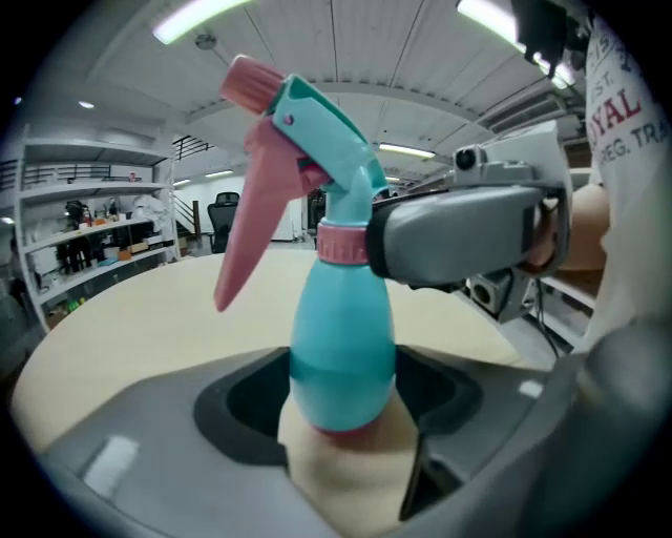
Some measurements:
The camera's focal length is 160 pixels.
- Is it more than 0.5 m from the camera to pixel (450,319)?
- No
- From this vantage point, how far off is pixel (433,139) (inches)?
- 104.2 in
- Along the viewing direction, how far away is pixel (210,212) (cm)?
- 155.9 cm
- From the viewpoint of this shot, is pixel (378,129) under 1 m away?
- No
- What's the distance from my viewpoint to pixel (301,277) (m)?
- 0.433 m
